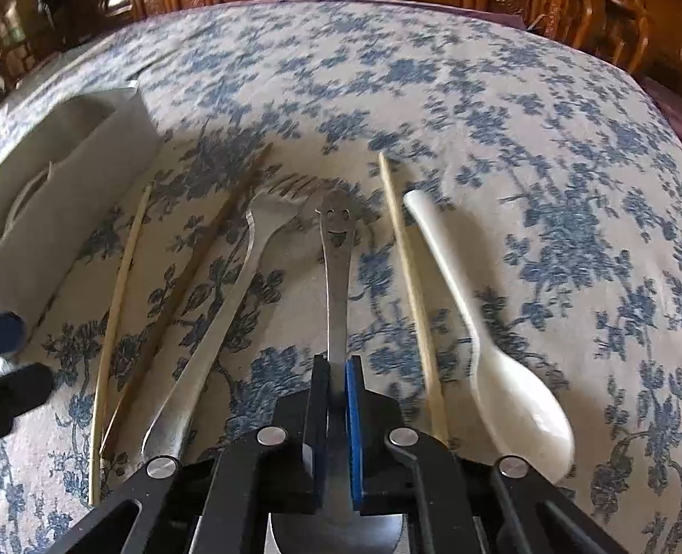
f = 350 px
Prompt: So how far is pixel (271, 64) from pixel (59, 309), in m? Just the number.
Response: 0.295

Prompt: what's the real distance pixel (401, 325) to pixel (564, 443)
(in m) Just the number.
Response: 0.088

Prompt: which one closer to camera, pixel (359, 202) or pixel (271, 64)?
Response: pixel (359, 202)

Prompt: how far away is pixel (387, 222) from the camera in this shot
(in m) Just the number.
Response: 0.184

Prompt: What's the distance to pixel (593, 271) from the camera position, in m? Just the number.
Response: 0.162

